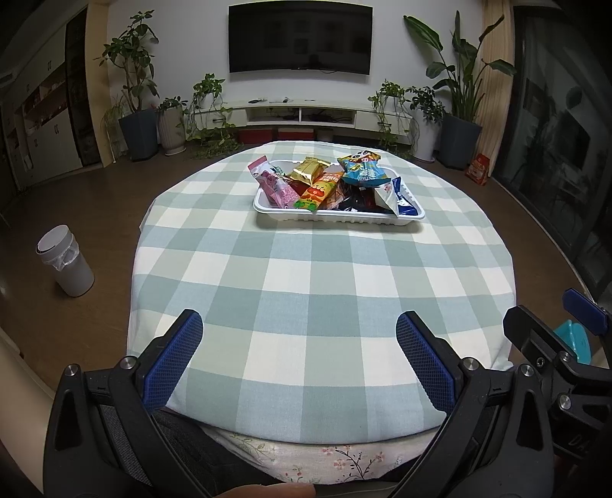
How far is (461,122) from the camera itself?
1.71 m

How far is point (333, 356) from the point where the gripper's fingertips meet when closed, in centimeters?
13.8

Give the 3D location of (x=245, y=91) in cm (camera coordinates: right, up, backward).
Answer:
(-54.3, 156.0, -199.2)

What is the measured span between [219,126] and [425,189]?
88.19 inches

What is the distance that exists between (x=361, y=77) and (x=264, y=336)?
248.7cm

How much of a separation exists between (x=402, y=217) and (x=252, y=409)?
35.7 centimetres

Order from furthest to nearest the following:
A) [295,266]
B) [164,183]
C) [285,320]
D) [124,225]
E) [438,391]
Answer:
[164,183], [124,225], [295,266], [285,320], [438,391]

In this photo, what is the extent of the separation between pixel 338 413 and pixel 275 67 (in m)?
2.46

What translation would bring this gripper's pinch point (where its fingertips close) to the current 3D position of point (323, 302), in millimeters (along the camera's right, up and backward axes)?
(31, -36, -157)

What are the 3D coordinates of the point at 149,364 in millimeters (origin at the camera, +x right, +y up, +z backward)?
(-54, -43, -64)

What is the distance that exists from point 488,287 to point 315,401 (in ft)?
1.08

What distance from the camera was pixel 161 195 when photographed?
0.48m

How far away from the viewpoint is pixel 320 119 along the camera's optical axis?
2172 mm

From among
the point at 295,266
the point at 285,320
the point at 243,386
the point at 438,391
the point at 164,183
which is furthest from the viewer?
the point at 164,183

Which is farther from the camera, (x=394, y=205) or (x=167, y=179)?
(x=167, y=179)

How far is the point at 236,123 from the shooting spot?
2.13m

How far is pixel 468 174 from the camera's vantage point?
1.98m

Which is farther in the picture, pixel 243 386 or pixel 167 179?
pixel 167 179

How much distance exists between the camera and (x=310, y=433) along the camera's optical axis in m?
0.17

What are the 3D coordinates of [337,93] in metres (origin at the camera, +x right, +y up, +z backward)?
(0.392, 1.521, -1.990)

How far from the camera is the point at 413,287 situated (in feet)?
1.00

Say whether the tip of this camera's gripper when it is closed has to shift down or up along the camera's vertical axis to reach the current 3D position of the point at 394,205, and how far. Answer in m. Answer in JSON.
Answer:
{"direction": "up", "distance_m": 0.102}

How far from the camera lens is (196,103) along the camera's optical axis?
1.99m

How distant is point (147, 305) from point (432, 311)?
386mm

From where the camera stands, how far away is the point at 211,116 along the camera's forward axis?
2.05 meters

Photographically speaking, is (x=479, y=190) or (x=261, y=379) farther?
(x=479, y=190)

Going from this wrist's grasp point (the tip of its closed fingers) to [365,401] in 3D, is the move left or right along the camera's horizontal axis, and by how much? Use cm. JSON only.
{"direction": "right", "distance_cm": 6.7}
